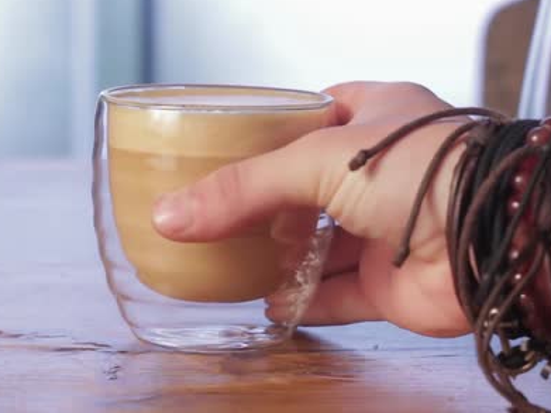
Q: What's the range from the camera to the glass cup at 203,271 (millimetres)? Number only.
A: 621
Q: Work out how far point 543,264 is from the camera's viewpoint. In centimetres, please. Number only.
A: 59.1
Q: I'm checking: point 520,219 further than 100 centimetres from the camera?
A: no
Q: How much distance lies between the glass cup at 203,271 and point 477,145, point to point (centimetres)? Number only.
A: 10.2
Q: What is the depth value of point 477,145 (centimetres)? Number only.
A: 59.7
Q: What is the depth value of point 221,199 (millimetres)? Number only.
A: 602
